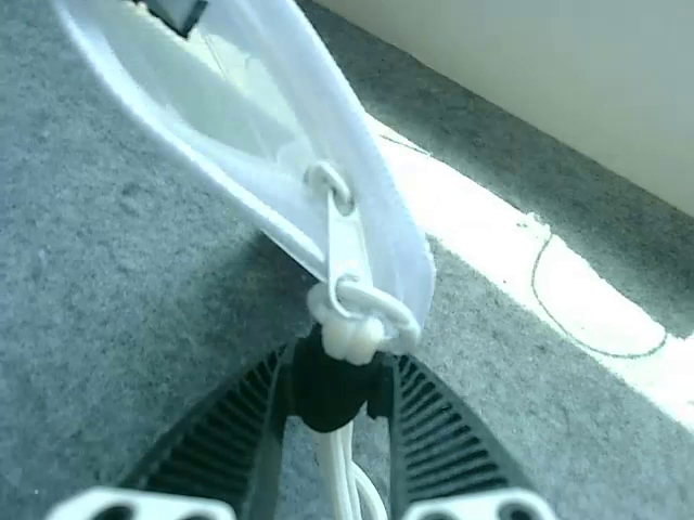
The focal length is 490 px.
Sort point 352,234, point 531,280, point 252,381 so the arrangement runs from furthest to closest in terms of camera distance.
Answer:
point 531,280, point 352,234, point 252,381

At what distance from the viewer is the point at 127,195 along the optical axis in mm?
321

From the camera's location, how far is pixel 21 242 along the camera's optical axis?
285mm

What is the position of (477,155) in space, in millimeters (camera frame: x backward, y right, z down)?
(-415, 100, -89)

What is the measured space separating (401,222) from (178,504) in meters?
0.081

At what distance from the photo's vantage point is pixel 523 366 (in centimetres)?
28.8

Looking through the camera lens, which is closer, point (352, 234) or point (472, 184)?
point (352, 234)

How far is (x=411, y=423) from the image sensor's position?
0.311ft

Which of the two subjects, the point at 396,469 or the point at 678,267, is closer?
the point at 396,469

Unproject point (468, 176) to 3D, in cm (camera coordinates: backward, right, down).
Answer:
(-39.5, 8.9, -6.8)

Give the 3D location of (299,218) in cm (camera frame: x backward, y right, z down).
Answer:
(-13.1, -1.6, -1.1)

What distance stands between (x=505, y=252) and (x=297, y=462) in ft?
0.661

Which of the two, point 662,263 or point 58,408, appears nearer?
point 58,408

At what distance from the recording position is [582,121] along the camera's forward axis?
0.429 m

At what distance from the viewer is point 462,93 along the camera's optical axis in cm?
47.4

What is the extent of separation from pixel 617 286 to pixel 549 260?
49 mm

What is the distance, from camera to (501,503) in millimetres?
74

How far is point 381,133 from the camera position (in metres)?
0.412

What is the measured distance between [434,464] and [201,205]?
279 millimetres

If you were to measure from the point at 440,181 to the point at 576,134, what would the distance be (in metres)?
0.150

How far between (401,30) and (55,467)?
467mm

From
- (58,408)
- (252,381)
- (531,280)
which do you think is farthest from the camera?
(531,280)

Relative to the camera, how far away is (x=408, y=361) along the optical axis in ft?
0.382
